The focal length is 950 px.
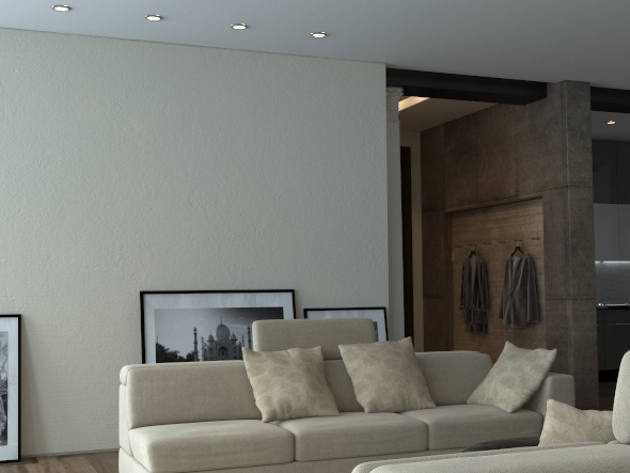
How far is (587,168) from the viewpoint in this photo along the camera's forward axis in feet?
27.7

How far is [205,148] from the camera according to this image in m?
7.23

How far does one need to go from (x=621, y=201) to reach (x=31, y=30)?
7.79m

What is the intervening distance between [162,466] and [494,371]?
2.21 metres

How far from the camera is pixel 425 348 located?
36.0 feet

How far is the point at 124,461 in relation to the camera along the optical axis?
5472 mm

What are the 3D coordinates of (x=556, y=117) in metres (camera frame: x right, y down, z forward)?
(2.21, -1.08, 8.54)

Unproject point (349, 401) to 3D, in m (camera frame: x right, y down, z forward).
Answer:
(0.21, 1.00, 5.71)

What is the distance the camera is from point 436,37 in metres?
7.02

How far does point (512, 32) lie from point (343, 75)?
146 cm

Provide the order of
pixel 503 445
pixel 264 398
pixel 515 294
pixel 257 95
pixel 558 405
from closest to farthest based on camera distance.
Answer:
pixel 558 405, pixel 503 445, pixel 264 398, pixel 257 95, pixel 515 294

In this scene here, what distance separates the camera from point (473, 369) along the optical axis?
610 centimetres

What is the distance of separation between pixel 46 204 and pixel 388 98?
10.1 ft

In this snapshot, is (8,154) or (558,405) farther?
(8,154)

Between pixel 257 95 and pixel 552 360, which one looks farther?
pixel 257 95

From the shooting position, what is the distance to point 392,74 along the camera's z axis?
8142 mm

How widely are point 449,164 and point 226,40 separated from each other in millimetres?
4052

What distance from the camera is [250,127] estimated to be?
7.37 metres

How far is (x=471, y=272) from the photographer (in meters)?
10.1

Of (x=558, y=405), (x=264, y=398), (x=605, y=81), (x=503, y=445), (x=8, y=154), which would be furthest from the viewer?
(x=605, y=81)

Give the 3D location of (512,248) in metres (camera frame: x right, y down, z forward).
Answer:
(1.98, 0.12, 9.43)

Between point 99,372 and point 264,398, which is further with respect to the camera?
point 99,372

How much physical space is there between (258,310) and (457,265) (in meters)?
3.80
